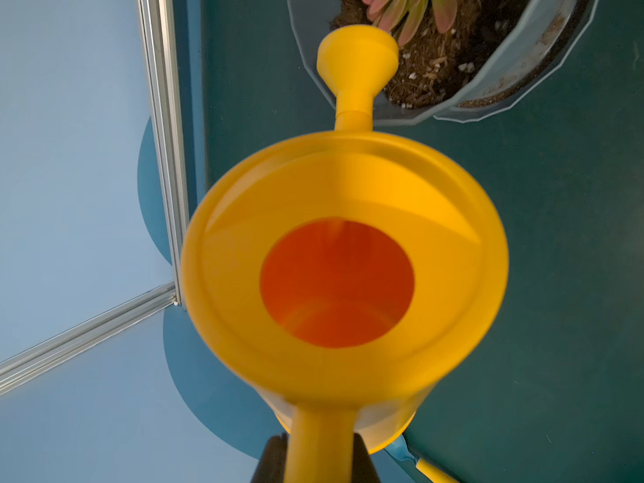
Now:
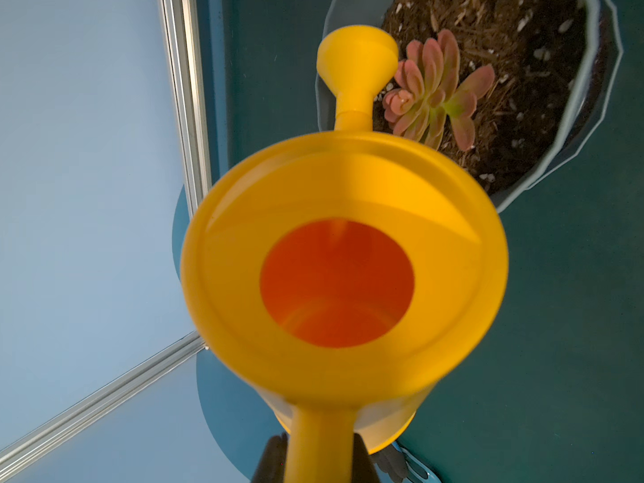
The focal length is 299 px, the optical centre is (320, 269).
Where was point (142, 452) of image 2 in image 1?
[102, 401]
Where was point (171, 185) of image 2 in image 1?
[138, 114]
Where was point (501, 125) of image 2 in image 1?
[484, 2]
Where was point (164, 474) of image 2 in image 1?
[124, 422]
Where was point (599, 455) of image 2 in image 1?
[554, 399]
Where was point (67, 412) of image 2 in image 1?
[20, 356]
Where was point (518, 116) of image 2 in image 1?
out of view
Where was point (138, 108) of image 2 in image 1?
[97, 11]
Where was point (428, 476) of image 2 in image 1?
hidden
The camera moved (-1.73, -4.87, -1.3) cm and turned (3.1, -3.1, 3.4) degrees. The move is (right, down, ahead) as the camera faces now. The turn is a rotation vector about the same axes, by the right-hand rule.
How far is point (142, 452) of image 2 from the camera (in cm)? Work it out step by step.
Match in image 1: (102, 401)
Lens distortion: small, but non-square pixels can throw off triangulation
Depth by eye ~ 56.9 cm
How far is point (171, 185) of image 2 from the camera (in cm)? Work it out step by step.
Match in image 1: (138, 114)
Lens distortion: small, but non-square pixels can throw off triangulation
Depth by eye ~ 47.7 cm
